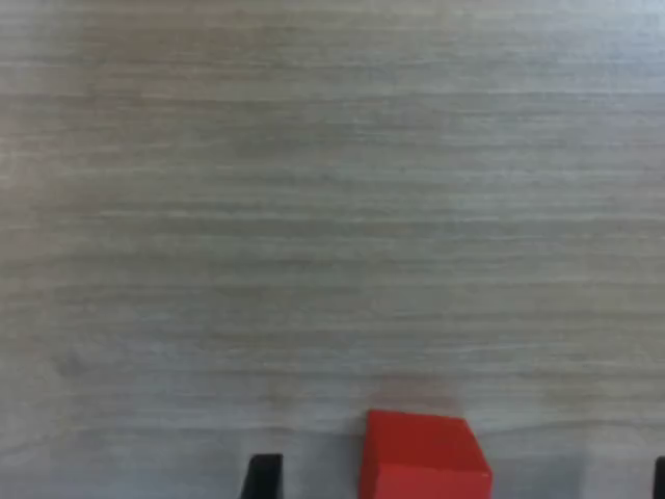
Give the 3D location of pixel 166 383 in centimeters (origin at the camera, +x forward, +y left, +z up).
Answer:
(16.0, 4.1, -3.3)

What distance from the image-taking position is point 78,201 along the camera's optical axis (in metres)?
0.149

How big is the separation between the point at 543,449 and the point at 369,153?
0.090 meters

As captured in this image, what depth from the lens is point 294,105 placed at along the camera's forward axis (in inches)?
5.75

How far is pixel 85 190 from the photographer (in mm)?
149

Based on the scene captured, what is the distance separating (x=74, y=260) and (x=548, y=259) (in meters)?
0.114

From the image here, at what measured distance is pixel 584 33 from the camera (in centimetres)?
14.5

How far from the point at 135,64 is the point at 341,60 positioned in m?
0.046

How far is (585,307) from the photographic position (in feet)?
0.523

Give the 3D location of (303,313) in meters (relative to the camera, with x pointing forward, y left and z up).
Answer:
(0.157, 0.007, -0.015)

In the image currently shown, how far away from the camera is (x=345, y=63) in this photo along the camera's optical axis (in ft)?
0.474

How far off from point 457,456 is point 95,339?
91 mm

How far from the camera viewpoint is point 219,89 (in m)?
0.145

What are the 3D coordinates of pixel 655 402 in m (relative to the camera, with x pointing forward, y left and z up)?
(0.166, -0.084, -0.039)

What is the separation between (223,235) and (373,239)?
0.118 feet

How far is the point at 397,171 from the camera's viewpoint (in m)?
0.150

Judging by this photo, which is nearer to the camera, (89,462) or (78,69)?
(78,69)

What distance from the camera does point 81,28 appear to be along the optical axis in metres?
0.141

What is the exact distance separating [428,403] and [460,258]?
39mm

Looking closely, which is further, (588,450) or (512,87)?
(588,450)
